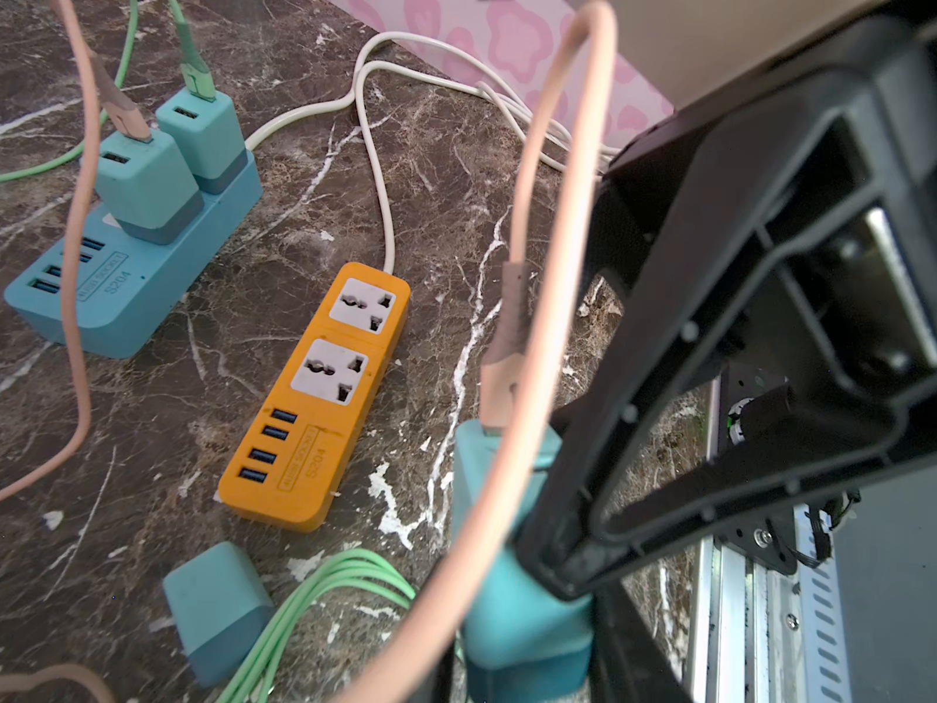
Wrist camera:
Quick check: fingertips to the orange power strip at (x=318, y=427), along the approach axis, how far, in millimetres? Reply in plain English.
The approach-axis offset between the TCP and the orange power strip at (x=318, y=427) is 117 millimetres.
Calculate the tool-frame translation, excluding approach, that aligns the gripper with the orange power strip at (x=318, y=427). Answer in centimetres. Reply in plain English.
The sideways and vertical offset from the gripper's axis to the orange power strip at (x=318, y=427) is 11.4 centimetres to the left and 4.8 centimetres down.
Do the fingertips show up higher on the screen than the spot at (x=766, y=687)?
Yes.
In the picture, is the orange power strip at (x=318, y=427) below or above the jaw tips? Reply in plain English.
In the picture, the orange power strip at (x=318, y=427) is above the jaw tips.
